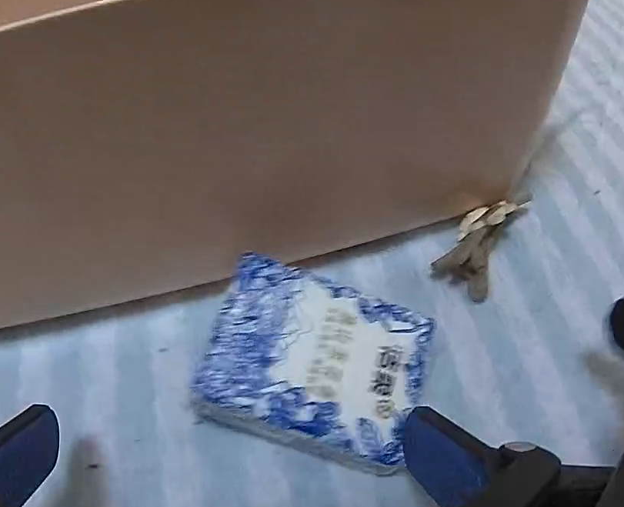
[INFO] which nearer the surface at (109, 289) vs the surface at (121, 164): the surface at (121, 164)
[INFO] the surface at (431, 490) z-depth: 121 millimetres
[INFO] nearer to lens (the surface at (203, 431) / the surface at (8, 212)): the surface at (8, 212)
